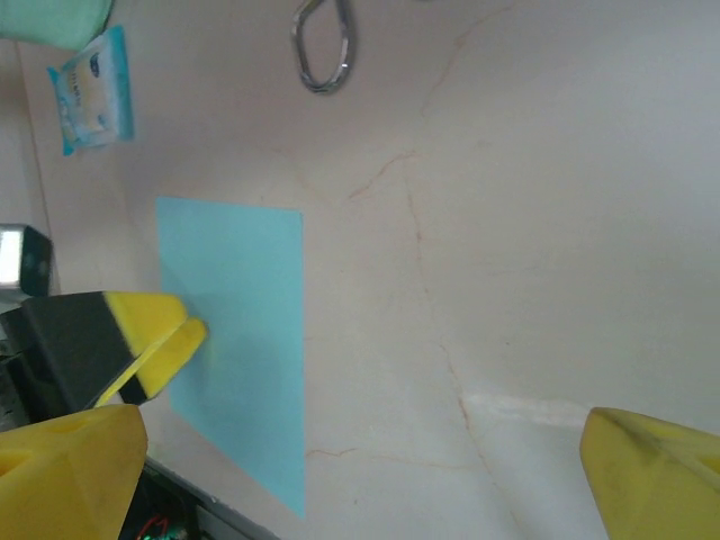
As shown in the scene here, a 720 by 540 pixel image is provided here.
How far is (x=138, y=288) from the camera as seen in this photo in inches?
16.88

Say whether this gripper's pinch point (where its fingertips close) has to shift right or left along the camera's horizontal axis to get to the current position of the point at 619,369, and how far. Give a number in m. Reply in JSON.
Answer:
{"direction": "right", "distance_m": 0.082}

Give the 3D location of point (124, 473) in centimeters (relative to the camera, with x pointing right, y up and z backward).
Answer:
(-4.7, -4.1, -8.8)

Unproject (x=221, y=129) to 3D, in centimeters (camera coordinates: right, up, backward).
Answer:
(-8.9, 9.1, -28.6)

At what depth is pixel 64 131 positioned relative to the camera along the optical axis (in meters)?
0.473

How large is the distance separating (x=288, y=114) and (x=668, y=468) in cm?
22.1

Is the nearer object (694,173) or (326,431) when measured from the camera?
(694,173)

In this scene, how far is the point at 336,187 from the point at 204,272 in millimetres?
157

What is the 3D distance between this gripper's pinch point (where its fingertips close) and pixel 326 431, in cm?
16.8

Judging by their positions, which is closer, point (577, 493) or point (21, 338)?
point (577, 493)

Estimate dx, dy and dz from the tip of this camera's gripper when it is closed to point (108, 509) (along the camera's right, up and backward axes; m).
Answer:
(-0.049, -0.012, 0.011)

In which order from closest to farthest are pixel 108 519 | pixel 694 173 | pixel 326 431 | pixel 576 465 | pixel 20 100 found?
1. pixel 108 519
2. pixel 694 173
3. pixel 576 465
4. pixel 326 431
5. pixel 20 100

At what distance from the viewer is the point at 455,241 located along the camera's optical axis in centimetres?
17.6

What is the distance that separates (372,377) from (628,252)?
128 millimetres

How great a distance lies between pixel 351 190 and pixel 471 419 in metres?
0.115

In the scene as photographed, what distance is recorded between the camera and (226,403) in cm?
33.2

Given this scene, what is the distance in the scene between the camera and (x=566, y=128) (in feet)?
0.464

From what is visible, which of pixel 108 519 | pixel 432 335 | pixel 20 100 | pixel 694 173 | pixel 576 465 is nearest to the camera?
pixel 108 519

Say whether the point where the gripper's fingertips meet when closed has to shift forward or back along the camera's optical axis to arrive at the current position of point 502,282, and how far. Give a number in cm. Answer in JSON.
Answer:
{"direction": "forward", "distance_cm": 7.1}

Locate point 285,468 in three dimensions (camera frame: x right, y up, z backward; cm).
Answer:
(-4.7, -13.0, -28.7)

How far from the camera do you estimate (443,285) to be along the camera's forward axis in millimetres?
183

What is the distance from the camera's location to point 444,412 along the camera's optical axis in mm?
191

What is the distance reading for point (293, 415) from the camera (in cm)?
27.2

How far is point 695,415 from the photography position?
0.128 meters

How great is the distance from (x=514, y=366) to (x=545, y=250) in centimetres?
4.5

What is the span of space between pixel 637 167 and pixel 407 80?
0.307 ft
